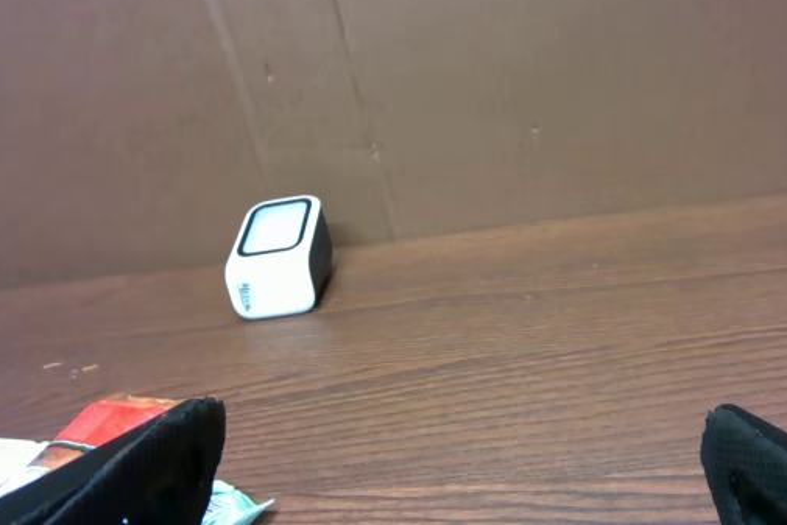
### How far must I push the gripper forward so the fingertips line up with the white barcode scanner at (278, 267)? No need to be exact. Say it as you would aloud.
Thirty-eight centimetres

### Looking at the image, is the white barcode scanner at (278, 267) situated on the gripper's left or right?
Left

